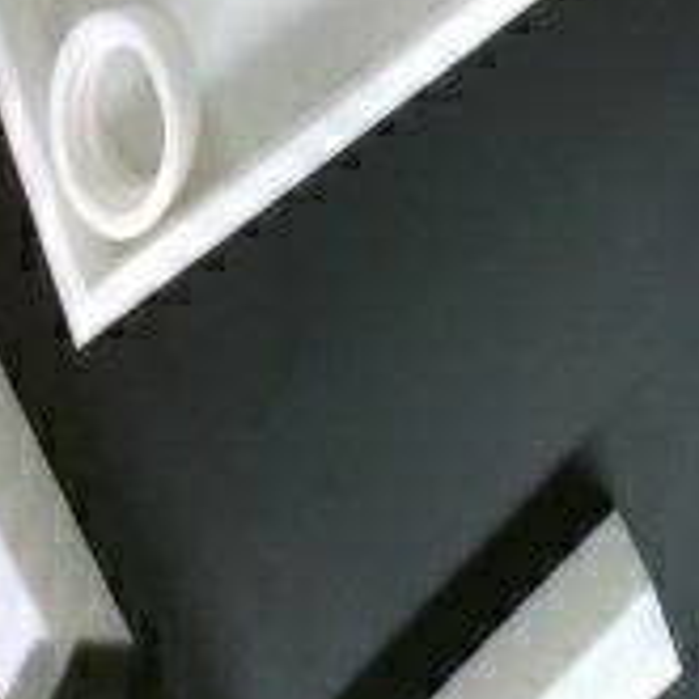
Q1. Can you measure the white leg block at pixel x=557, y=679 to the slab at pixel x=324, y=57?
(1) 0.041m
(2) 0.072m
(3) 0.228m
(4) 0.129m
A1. (4)

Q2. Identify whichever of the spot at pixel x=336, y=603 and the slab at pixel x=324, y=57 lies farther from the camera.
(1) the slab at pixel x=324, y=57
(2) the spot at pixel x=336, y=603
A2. (2)

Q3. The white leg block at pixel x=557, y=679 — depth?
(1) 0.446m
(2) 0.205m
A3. (2)

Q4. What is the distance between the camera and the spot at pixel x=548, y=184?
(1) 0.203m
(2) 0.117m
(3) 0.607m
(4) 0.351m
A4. (1)

